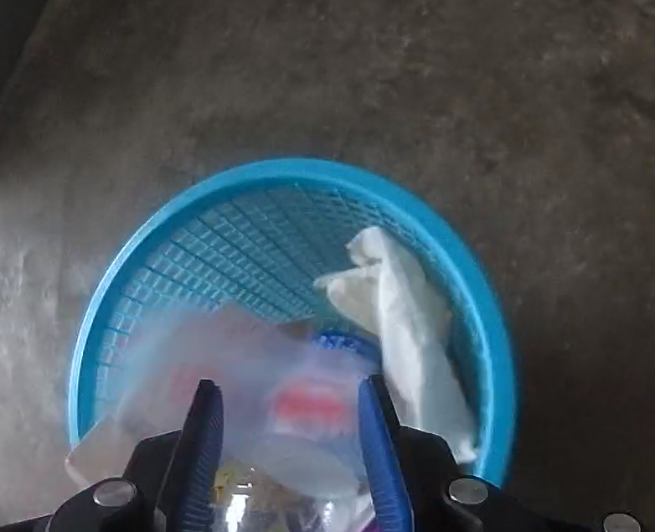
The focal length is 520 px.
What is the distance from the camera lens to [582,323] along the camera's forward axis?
0.389 m

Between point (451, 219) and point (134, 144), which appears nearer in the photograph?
point (451, 219)

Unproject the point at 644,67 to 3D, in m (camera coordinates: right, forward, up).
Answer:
(0.323, 0.421, 0.199)

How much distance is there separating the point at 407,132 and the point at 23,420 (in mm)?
601

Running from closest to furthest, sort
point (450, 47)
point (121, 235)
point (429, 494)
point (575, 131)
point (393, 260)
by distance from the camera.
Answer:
point (429, 494) < point (393, 260) < point (575, 131) < point (450, 47) < point (121, 235)

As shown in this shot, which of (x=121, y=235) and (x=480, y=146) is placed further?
(x=121, y=235)

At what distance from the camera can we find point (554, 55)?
459mm

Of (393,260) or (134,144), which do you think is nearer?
(393,260)

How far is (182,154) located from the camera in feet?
1.962

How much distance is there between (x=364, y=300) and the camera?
0.283 m

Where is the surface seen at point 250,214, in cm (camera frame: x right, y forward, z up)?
(-4.6, 30.8, 3.1)

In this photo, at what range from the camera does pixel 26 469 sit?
0.563m

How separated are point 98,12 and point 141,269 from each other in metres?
0.735

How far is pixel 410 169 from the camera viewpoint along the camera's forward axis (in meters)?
0.484

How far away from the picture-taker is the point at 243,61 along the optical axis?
0.607 m

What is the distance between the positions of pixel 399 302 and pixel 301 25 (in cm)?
46.2

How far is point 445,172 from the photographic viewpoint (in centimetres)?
47.1

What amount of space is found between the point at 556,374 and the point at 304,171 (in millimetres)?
269

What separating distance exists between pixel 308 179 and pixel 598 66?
0.366 metres

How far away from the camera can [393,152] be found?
49.6 cm

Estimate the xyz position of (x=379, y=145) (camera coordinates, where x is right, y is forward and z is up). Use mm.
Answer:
(53, 503, 120)

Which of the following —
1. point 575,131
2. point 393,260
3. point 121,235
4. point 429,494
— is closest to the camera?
point 429,494

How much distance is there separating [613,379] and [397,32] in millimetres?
419
